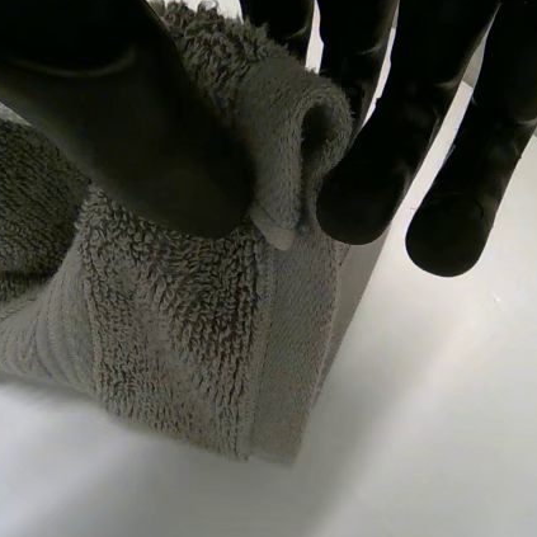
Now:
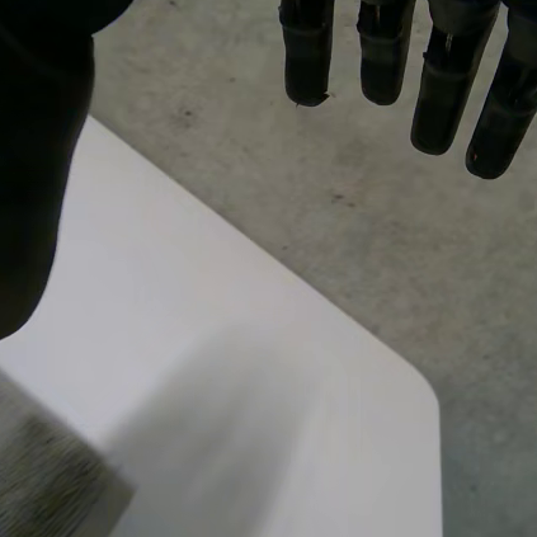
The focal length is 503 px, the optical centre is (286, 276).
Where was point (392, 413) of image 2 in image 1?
out of view
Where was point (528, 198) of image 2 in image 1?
out of view
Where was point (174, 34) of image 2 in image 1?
out of view
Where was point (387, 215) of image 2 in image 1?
out of view
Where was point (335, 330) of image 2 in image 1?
out of view
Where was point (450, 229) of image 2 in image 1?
out of view
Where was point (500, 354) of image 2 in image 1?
out of view
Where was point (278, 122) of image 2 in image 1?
out of view
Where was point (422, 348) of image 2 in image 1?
out of view
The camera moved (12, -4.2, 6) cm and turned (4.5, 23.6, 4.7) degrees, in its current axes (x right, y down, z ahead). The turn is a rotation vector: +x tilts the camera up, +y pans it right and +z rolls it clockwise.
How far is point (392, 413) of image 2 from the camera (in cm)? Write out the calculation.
In image 1: out of view, so can't triangulate
Estimated depth ≈ 50.1 cm
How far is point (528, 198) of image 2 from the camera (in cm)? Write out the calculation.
In image 1: out of view, so can't triangulate
Estimated depth ≈ 51.9 cm
